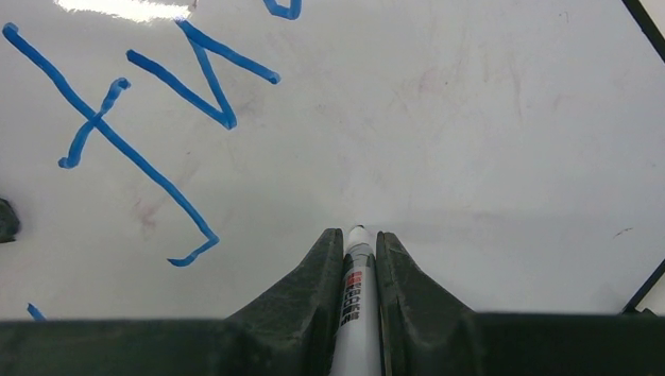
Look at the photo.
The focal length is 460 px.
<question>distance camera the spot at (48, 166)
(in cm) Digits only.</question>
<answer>15.2</answer>
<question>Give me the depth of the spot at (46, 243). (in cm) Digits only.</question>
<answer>15.9</answer>
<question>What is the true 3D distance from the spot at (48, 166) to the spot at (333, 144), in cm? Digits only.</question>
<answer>9.2</answer>
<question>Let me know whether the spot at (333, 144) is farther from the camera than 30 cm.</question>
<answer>No</answer>
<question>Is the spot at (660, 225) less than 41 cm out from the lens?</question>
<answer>Yes</answer>
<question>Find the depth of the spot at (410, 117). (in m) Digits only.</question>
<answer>0.171</answer>
